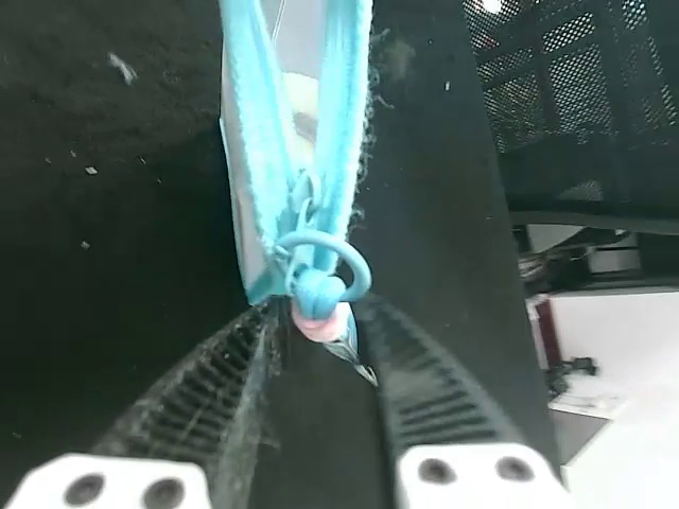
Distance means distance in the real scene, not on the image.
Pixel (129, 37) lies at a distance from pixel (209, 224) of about 11 cm.
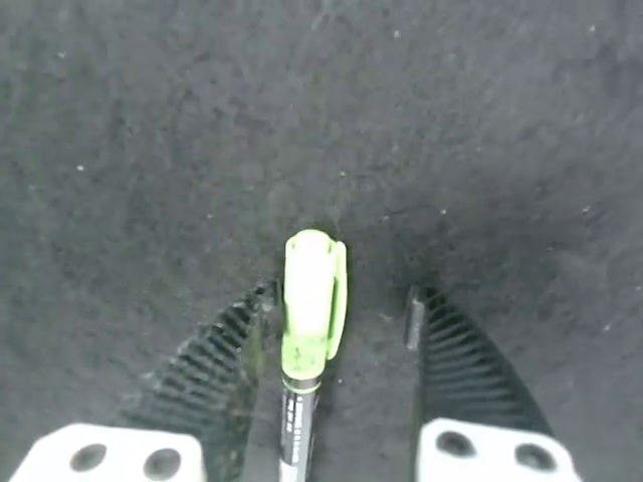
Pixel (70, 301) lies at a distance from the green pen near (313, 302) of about 8 cm.
